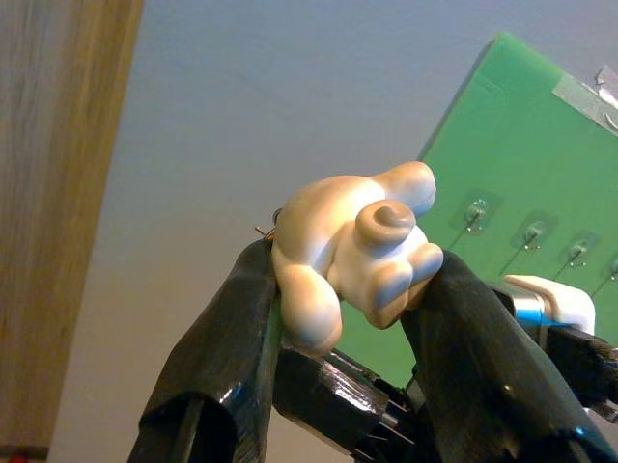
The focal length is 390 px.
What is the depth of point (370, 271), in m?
0.077
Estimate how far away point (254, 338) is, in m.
0.066
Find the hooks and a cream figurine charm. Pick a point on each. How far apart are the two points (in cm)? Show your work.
Hooks: pixel (530, 235), depth ≈ 46.6 cm
Cream figurine charm: pixel (352, 247), depth ≈ 8.0 cm
Gap in the image plane ≈ 25.5 cm
Depth gap = 46.6 - 8.0 = 38.6 cm
Total distance = √(gap in the image plane² + depth gap²) = √(25.5² + 38.6²) = 46.3 cm
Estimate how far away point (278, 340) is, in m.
0.080
